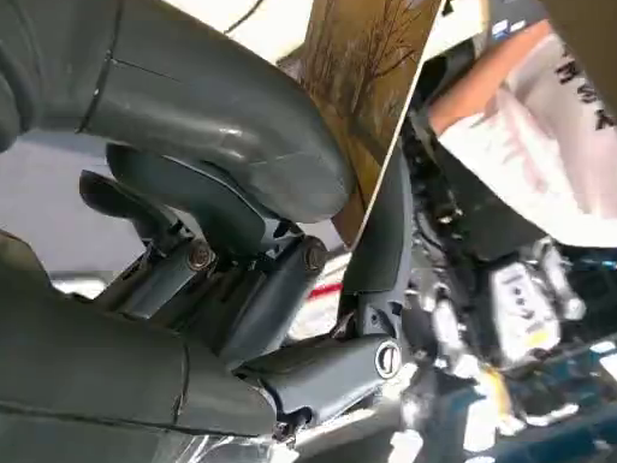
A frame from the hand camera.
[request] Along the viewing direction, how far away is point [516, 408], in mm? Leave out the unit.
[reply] 1937
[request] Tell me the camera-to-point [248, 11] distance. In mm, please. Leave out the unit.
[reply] 427
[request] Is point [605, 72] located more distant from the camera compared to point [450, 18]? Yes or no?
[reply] No.
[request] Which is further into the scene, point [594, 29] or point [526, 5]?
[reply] point [526, 5]
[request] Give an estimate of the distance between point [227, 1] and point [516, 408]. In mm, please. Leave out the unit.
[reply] 1954
